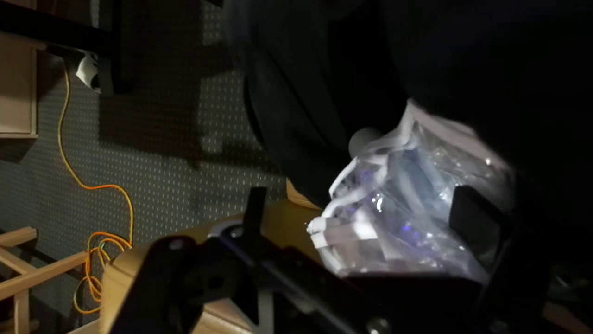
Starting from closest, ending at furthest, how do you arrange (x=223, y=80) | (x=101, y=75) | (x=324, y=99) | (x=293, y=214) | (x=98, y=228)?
1. (x=324, y=99)
2. (x=293, y=214)
3. (x=223, y=80)
4. (x=101, y=75)
5. (x=98, y=228)

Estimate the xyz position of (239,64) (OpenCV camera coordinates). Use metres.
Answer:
(-0.054, -0.095, 0.312)

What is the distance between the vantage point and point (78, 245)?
1493mm

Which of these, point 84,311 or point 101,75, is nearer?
point 101,75

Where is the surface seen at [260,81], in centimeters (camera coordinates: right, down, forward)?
(-3.3, -7.4, 29.4)

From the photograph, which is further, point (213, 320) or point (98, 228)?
point (98, 228)

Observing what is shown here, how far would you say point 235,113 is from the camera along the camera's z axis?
1.052 meters

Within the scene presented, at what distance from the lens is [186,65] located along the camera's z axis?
1.136m

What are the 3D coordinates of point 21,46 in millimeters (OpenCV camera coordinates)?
(-1198, -525, 1469)

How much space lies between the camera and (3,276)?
59.76 inches

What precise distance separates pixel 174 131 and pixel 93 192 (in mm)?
537

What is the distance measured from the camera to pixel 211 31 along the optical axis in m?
1.077

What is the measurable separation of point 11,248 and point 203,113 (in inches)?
50.82

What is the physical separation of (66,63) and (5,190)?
847mm

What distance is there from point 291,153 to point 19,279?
4.832 ft

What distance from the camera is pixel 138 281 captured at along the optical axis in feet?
0.299

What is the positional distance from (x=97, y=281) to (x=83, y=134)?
0.623m

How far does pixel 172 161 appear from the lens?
120.5cm

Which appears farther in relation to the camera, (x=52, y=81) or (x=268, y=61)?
(x=52, y=81)

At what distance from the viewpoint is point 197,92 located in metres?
1.123

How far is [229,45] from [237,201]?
805 millimetres

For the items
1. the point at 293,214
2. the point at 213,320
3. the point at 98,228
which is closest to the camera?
the point at 213,320

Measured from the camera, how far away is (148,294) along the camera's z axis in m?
0.087
